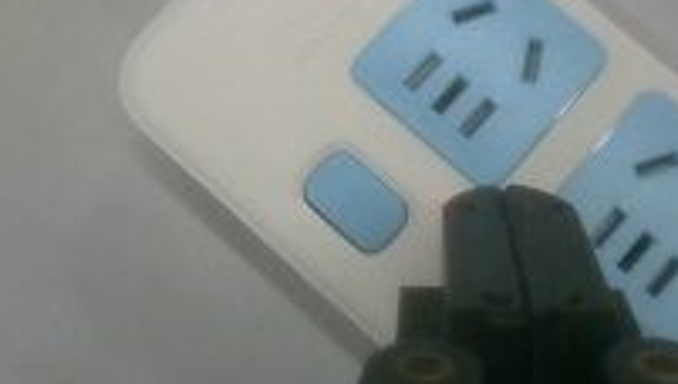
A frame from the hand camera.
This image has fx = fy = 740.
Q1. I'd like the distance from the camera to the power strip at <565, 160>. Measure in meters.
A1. 0.123

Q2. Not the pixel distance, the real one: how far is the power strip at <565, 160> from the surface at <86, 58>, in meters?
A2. 0.105

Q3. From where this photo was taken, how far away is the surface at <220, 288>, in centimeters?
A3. 15.8

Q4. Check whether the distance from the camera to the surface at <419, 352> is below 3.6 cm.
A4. nope

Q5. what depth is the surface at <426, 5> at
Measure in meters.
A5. 0.129

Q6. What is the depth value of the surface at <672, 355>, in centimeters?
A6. 6.8

